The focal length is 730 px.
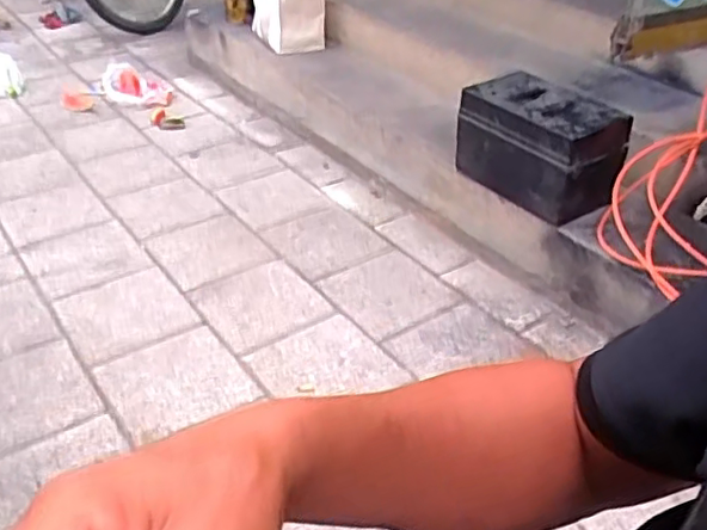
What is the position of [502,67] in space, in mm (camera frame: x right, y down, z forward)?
(380, -505, 1859)

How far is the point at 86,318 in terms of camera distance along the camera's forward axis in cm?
149.1

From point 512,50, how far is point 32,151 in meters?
1.35

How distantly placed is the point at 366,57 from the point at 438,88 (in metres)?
0.31

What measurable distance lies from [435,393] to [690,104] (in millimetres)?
1452

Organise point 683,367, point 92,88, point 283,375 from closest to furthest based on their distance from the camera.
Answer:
point 683,367 < point 283,375 < point 92,88

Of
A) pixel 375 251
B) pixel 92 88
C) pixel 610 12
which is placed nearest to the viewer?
pixel 375 251

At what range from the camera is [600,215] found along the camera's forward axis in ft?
4.93

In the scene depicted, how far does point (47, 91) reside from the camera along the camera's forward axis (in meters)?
2.44

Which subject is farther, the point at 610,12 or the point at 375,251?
the point at 610,12

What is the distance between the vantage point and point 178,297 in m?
1.59

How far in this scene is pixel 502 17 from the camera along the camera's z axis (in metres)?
1.97

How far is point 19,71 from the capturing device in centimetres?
248.5

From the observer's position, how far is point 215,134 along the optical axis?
2245 millimetres

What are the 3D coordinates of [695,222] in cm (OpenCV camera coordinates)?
(67.5, -8.4, 143.4)

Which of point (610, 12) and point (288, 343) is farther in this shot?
point (610, 12)

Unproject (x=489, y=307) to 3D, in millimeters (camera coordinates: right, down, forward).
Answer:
(294, 92, 1577)

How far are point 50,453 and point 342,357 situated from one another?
21.78 inches

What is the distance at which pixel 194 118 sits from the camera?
2334 millimetres

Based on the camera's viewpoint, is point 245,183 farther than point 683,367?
Yes

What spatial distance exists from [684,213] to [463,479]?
1.25 m

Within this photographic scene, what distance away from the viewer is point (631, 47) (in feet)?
4.63

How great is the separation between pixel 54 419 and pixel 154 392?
0.18 meters
